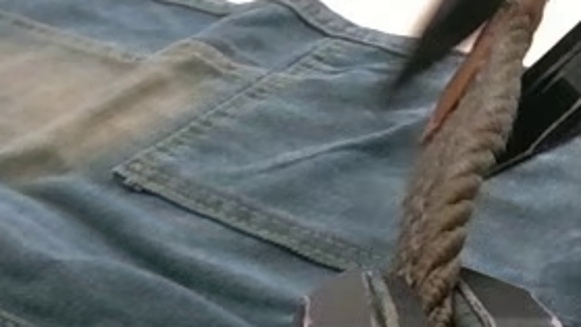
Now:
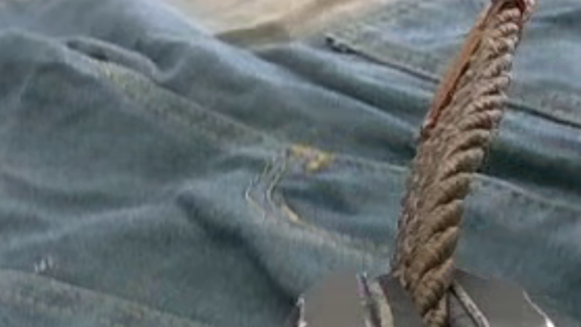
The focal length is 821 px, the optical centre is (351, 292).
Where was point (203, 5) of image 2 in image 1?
out of view
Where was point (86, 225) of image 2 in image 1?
out of view
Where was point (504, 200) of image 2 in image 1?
out of view
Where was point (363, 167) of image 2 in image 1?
out of view
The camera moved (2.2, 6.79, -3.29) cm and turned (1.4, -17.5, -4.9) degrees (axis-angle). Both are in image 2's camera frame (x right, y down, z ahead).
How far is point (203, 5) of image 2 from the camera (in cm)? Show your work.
Same point in image 1: out of view, so can't triangulate
Depth by eye ≈ 41.1 cm
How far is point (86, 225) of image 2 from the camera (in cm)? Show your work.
Same point in image 1: out of view, so can't triangulate
Depth by eye ≈ 24.7 cm
